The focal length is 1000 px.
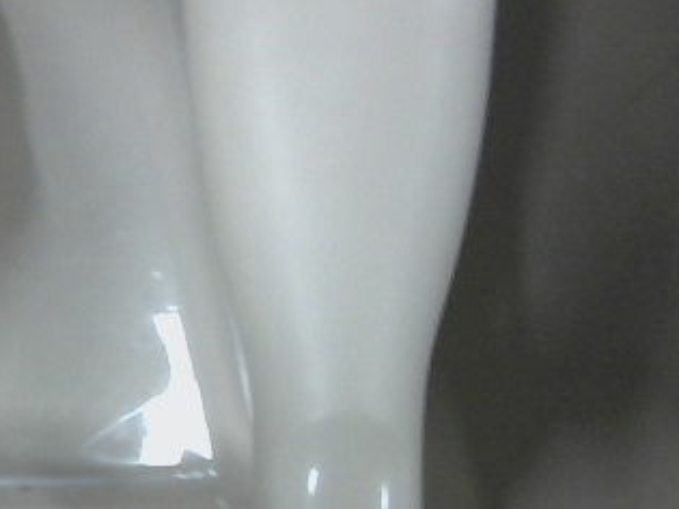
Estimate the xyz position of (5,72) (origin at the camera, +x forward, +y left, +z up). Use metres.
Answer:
(0.188, 0.063, 0.035)

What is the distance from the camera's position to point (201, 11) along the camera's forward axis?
11.9cm

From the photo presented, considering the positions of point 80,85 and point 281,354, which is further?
point 80,85

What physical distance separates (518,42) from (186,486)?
0.10 meters

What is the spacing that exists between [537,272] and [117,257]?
3.14 inches

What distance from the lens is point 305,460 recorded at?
0.401 ft

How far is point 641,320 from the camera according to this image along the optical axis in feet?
0.63

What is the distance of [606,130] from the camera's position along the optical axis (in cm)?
18.7

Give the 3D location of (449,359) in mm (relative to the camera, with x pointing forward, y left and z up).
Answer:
(194, -21, -20)

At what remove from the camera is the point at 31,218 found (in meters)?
0.19

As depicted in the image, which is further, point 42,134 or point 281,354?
point 42,134

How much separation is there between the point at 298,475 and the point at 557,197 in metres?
0.09

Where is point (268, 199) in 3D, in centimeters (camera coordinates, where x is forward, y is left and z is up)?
(11.8, 0.8, 0.6)

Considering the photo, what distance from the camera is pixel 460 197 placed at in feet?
0.41

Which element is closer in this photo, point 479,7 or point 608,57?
point 479,7

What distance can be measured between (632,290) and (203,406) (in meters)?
0.08

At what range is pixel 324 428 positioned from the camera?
122 mm

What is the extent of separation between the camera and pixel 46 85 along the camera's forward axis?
188 mm

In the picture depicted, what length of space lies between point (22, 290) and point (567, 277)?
0.10 m

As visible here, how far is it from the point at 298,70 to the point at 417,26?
0.047 feet

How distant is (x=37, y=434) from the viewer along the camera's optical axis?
193 millimetres
